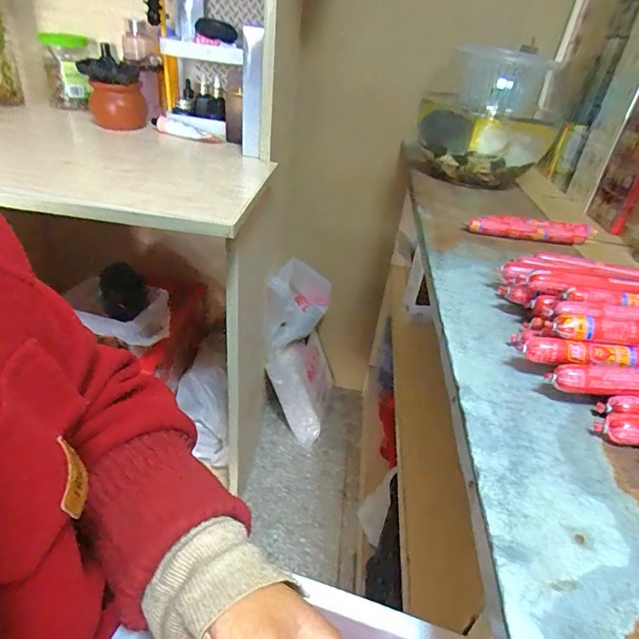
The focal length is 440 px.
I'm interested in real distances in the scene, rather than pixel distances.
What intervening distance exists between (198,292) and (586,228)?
100.8 centimetres

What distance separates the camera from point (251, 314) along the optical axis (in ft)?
3.33

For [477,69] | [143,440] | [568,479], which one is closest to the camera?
[568,479]

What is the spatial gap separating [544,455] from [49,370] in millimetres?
290

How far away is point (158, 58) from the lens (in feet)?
2.89

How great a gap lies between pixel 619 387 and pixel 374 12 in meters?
0.82

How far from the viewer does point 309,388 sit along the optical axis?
1209 mm

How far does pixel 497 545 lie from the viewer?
8.87 inches

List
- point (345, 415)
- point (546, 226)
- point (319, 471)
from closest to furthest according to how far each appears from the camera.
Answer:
point (546, 226) → point (319, 471) → point (345, 415)

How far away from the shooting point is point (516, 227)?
59.0 centimetres

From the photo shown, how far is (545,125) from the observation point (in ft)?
3.57

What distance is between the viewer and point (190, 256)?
3.998 feet

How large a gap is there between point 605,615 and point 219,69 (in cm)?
103.5

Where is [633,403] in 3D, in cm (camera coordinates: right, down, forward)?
(21.7, 5.8, 30.7)

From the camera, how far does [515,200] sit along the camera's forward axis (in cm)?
79.2

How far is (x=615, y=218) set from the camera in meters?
0.68

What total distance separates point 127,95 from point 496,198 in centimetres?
70.2

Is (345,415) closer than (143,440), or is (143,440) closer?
(143,440)

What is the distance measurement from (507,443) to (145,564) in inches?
9.05

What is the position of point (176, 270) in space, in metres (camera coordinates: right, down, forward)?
(-0.421, -0.142, 1.303)

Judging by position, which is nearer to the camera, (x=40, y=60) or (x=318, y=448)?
(x=40, y=60)

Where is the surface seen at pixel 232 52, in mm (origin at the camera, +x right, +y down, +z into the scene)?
(-160, -490, 817)

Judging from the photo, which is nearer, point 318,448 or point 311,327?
point 311,327
